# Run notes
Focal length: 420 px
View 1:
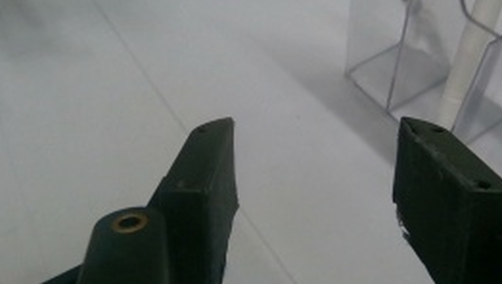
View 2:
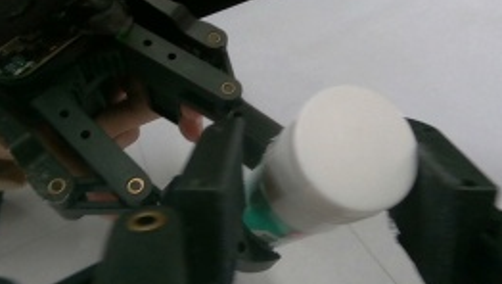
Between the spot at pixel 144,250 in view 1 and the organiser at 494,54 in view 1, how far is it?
about 147 millimetres

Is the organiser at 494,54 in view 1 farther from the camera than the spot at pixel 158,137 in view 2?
no

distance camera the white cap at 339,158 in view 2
about 76 millimetres

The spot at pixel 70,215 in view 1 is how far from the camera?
about 222 millimetres

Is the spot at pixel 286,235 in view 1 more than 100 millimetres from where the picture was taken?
yes

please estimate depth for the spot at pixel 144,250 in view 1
about 63 millimetres

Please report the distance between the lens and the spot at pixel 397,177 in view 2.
about 76 millimetres

